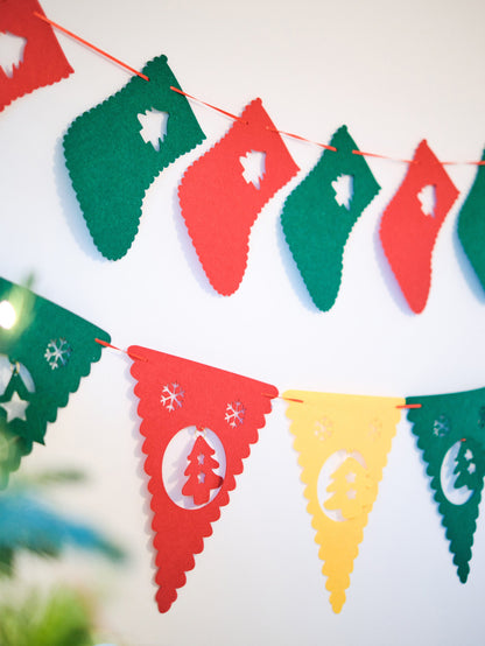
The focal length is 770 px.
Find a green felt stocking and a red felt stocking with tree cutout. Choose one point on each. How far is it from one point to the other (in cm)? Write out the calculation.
Green felt stocking: at (127, 154), depth ≈ 58.8 cm
Red felt stocking with tree cutout: at (416, 225), depth ≈ 72.5 cm
Gap in the image plane ≈ 25.4 cm
Depth gap = 72.5 - 58.8 = 13.7 cm
Distance = sqrt(gap in the image plane^2 + depth gap^2) = sqrt(25.4^2 + 13.7^2) = 28.9 cm
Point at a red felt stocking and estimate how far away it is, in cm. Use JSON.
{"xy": [232, 195], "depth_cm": 63.4}
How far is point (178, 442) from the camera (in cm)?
59.9
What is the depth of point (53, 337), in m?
0.539
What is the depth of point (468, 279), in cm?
75.8
